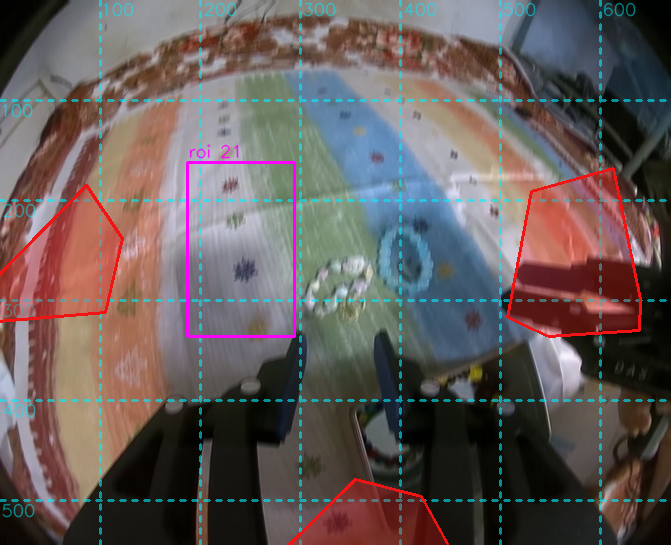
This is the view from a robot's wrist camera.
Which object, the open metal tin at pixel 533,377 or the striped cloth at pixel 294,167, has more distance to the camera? The striped cloth
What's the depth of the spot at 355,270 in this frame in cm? Roughly 23.8cm
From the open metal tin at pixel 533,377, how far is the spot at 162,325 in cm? Roughly 30.8cm
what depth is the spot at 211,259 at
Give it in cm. Roughly 22.4cm
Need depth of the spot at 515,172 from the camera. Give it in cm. Roughly 37.3cm
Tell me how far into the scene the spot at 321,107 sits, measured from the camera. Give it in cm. Roughly 36.2cm
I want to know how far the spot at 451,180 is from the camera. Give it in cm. Roughly 31.9cm
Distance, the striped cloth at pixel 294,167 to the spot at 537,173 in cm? Roughly 49.7cm
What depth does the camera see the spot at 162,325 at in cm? Roughly 18.7cm
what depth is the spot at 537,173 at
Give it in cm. Roughly 39.8cm
